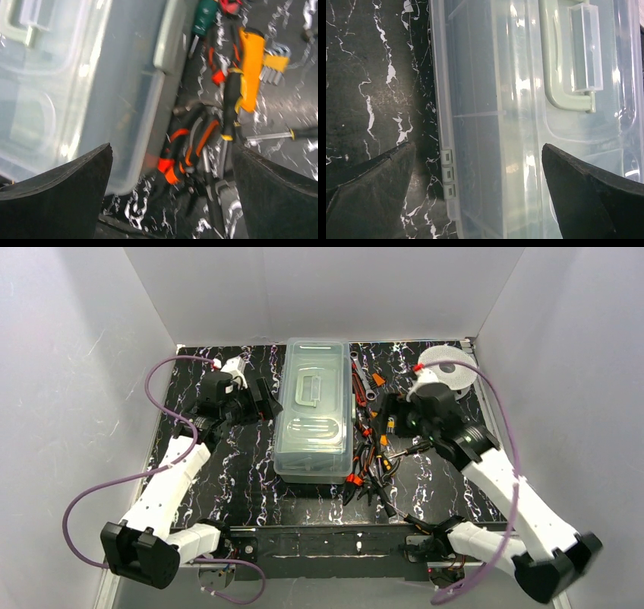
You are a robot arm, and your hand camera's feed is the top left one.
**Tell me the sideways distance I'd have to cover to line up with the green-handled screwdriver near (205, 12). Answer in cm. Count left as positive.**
-5.6

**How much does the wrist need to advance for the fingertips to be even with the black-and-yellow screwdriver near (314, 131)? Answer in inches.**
4.1

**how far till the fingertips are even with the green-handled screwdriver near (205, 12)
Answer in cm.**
27.3

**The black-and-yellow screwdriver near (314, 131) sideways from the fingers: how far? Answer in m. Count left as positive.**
-0.206

